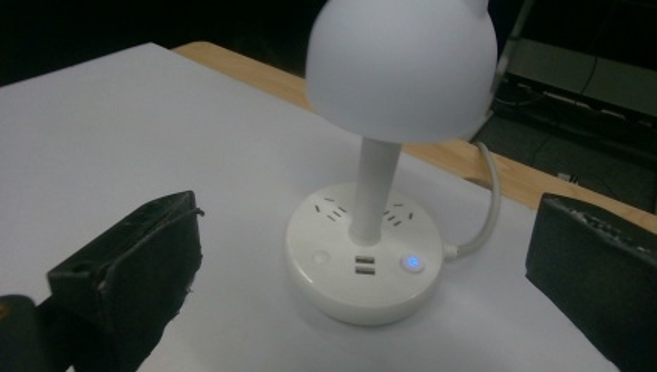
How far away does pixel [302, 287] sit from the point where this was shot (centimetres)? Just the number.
22.5
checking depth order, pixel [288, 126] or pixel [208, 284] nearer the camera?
pixel [208, 284]
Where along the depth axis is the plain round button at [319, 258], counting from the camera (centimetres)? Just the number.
23.2
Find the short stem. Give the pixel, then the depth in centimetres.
[375, 189], 20.6 cm
